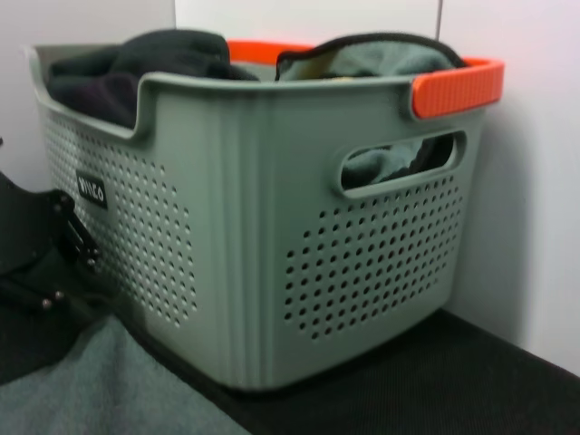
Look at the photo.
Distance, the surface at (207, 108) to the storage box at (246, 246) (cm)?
7.8 centimetres
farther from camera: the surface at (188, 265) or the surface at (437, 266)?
the surface at (437, 266)
